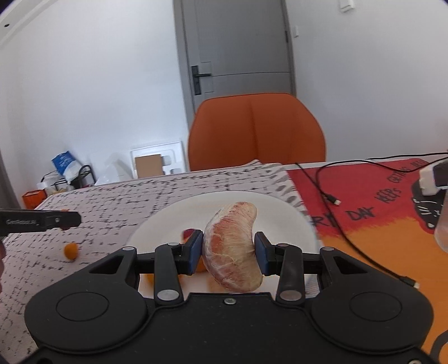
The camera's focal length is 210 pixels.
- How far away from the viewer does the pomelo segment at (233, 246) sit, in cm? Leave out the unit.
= 11.4
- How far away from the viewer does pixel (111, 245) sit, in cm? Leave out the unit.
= 25.9
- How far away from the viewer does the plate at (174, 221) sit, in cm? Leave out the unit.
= 26.8
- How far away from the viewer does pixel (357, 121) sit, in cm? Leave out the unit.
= 81.7
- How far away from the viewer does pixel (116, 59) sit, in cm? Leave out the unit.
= 130.1
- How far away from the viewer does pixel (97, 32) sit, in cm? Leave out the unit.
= 115.1
